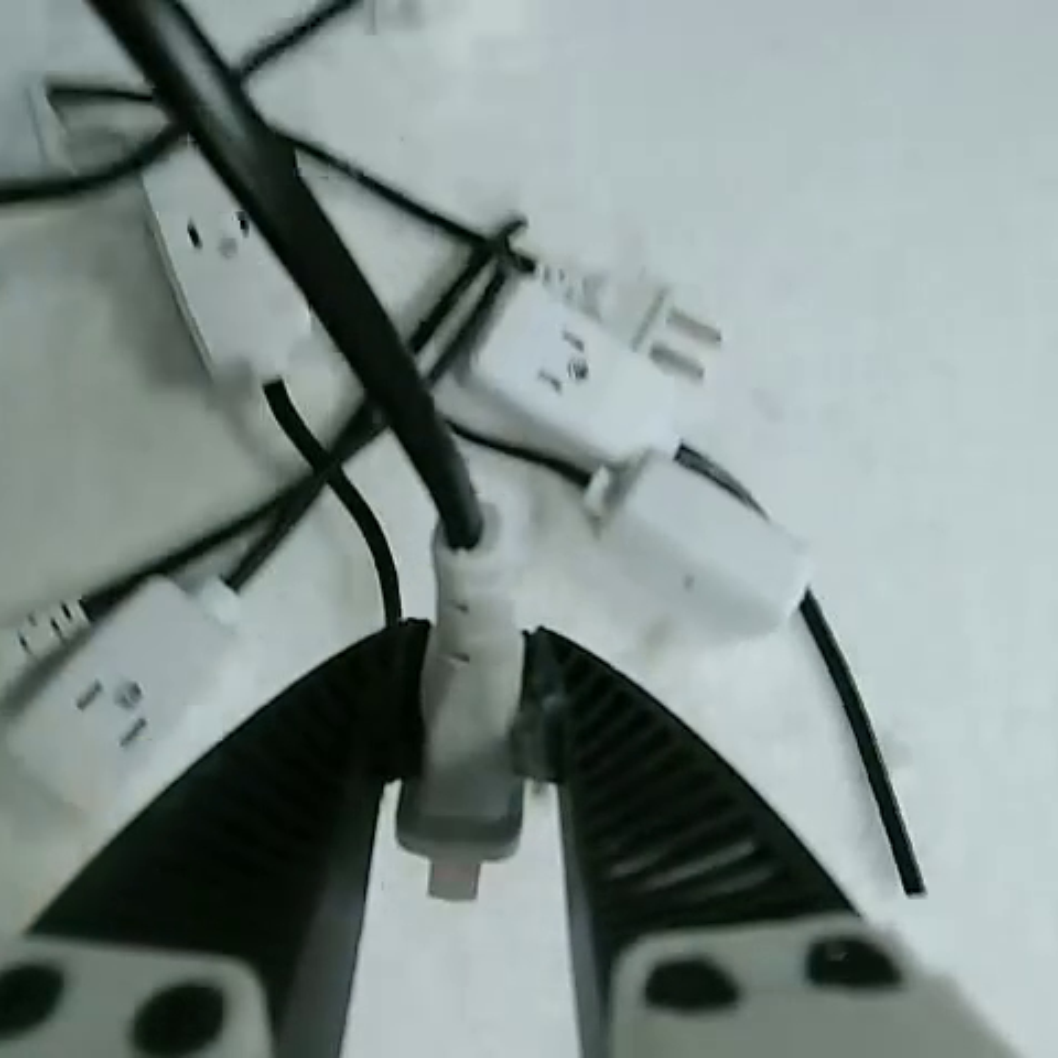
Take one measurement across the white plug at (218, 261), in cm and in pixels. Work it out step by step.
Real size ~ 6.0 cm
Edges: (167, 159), (277, 377)
Size in pixels = sqrt((277 - 167)**2 + (377 - 159)**2) = 244 px
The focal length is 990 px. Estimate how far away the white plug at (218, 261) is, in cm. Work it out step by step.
Depth = focal length * real size / size in pixels = 990 * 6.0 / 244 = 24.3 cm
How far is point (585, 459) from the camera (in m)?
0.248
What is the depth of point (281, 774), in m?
0.103
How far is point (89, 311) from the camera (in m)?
0.244
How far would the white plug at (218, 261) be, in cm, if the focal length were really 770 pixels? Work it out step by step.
Depth = focal length * real size / size in pixels = 770 * 6.0 / 244 = 18.9 cm
